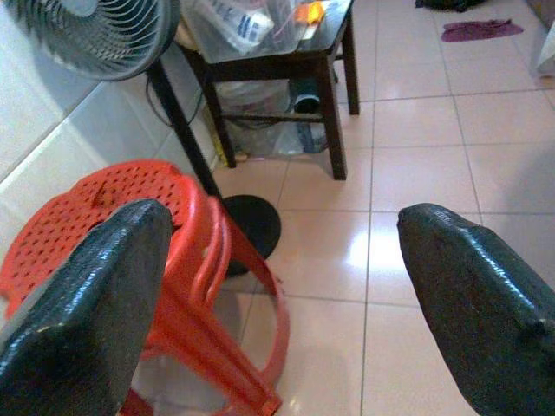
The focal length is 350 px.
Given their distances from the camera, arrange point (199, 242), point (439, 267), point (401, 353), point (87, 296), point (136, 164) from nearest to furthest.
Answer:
point (87, 296)
point (439, 267)
point (199, 242)
point (136, 164)
point (401, 353)

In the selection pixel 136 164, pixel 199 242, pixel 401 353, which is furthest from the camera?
pixel 401 353

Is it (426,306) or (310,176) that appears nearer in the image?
(426,306)

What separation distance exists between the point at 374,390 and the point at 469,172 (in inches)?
24.67

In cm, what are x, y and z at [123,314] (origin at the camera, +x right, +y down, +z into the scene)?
(-3.1, 2.2, 6.9)

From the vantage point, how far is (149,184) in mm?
523

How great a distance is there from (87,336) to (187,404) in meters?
0.825

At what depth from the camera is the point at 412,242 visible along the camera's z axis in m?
0.094

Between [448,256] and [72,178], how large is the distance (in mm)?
757

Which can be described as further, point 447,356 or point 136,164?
point 136,164

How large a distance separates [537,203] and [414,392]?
1.802ft

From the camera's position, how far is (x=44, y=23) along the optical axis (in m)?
0.521

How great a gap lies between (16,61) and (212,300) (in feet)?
1.695

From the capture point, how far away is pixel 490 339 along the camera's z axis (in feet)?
0.213

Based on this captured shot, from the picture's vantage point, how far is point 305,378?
73.9 cm

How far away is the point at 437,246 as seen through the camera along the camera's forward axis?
3.14 inches

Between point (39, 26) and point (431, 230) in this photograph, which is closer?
point (431, 230)

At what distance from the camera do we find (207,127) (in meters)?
1.148

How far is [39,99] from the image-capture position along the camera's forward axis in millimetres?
619

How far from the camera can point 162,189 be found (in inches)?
20.04

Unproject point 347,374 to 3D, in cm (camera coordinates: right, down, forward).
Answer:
(14.0, 35.3, 72.5)

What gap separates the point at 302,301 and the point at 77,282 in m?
0.820

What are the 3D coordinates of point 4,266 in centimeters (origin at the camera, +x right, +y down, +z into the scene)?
(-37.8, 8.5, 47.8)
